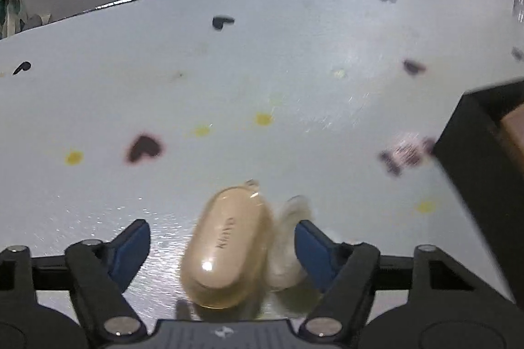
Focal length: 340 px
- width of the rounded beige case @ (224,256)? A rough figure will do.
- 4cm
